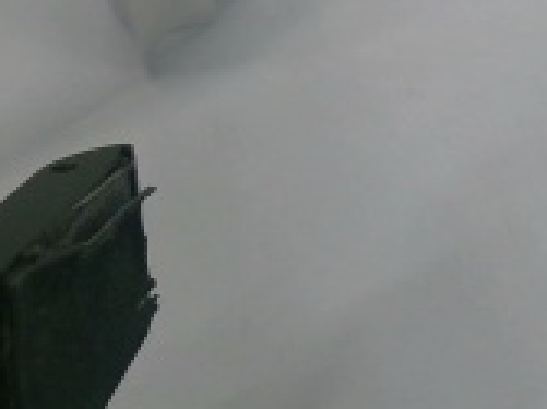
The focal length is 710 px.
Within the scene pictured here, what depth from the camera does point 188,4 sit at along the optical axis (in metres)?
0.191

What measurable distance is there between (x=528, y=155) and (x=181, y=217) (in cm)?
9.1

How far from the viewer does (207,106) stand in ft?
0.623

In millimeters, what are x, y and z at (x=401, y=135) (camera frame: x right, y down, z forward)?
(34, -18, 185)

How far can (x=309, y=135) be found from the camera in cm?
18.5

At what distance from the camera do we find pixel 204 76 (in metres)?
0.195

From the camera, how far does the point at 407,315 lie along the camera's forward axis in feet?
0.520

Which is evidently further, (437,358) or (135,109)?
(135,109)

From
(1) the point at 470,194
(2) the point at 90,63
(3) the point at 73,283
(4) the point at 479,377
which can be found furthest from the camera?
(2) the point at 90,63

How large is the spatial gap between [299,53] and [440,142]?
0.047 m

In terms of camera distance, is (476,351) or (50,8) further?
(50,8)

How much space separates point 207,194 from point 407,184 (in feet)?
0.162

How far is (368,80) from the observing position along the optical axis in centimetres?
19.5

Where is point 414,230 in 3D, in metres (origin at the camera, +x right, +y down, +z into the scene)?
(0.035, 0.006, 0.170)

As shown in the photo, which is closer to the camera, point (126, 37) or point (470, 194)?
point (470, 194)

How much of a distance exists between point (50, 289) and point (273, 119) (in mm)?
115

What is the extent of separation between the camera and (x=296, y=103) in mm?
191

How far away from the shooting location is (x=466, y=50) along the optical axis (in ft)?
0.662

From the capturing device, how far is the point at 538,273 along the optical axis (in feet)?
0.538

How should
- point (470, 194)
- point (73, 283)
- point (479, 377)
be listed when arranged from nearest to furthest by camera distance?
1. point (73, 283)
2. point (479, 377)
3. point (470, 194)

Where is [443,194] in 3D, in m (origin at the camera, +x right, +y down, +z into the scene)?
(0.043, -0.002, 0.175)

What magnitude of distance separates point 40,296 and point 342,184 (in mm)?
109

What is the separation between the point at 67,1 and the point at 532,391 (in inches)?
6.37
